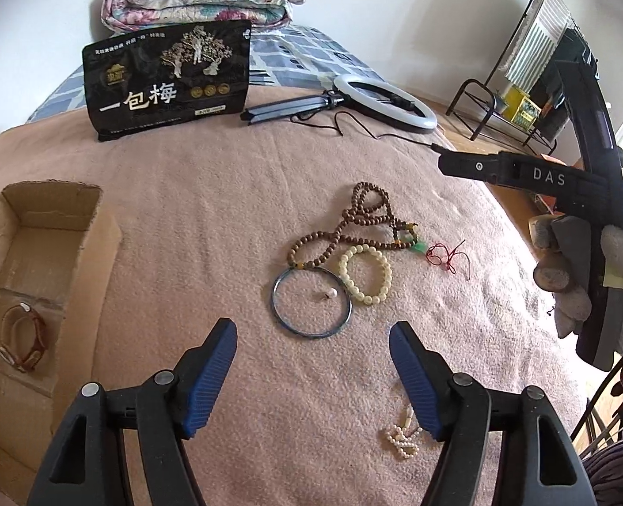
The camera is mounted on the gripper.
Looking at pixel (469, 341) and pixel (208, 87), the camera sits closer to pixel (469, 341).
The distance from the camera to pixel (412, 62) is 145.3 centimeters.
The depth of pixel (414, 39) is 129.1 centimeters.
